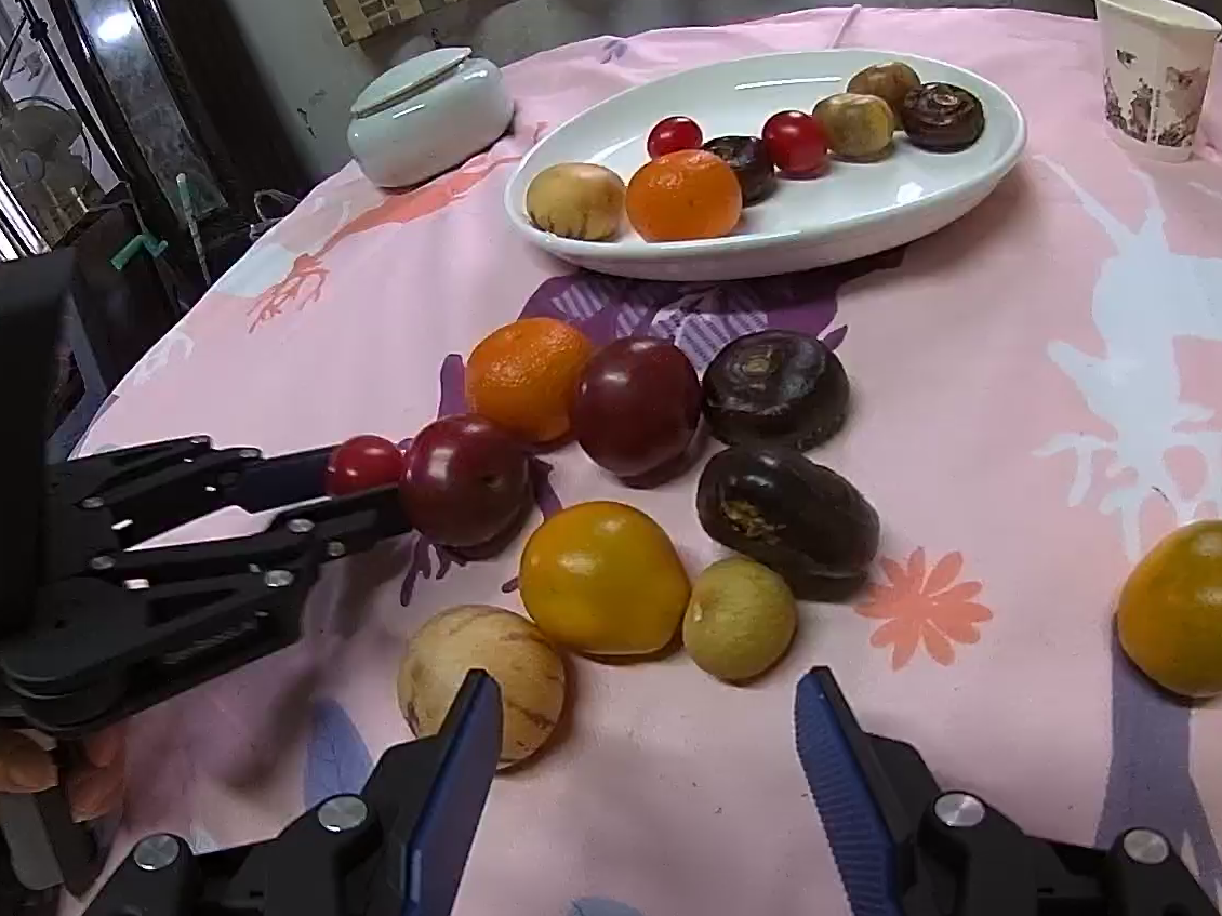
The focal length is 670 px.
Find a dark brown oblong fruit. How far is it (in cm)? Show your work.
Position in the image: (771, 386)
Edges: (703, 382), (849, 395)
Size in the image = √((849 − 703)² + (395 − 382)²) = 147 px
True size ≈ 4.4 cm
Distance = focal length × true size / size in the image = 670 × 4.4 / 147 = 20.1 cm
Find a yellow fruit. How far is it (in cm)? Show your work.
Position in the image: (603, 582)
Edges: (519, 578), (687, 578)
Size in the image = 687 − 519 = 168 px
True size ≈ 4.0 cm
Distance = focal length × true size / size in the image = 670 × 4.0 / 168 = 16.0 cm
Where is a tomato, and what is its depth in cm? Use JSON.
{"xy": [796, 137], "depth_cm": 26.4}
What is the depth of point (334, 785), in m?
0.17
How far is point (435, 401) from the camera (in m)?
0.26
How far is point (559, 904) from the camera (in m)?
0.13
